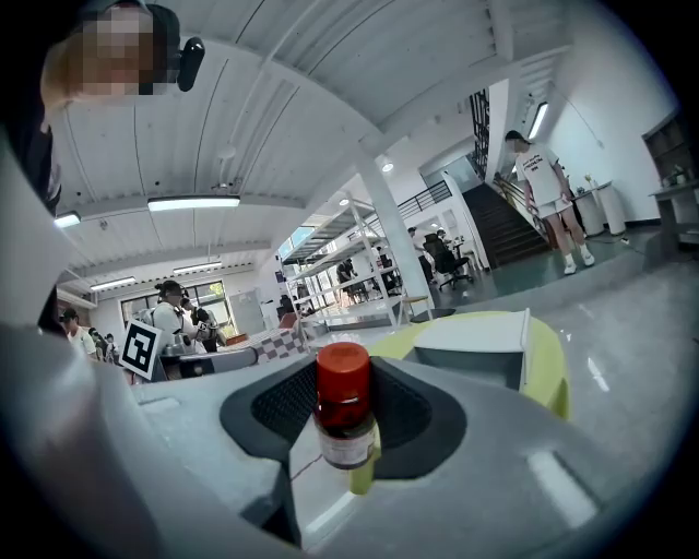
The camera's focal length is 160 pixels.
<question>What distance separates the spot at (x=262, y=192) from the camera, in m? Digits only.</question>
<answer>2.381</answer>
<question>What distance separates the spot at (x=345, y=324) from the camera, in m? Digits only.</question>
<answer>3.207</answer>
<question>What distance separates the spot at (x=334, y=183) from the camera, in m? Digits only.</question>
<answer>2.494</answer>
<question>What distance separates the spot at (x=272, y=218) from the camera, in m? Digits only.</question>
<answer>3.304</answer>
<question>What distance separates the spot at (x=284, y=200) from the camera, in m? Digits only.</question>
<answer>2.748</answer>
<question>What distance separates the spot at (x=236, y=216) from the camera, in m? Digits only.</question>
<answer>2.692</answer>
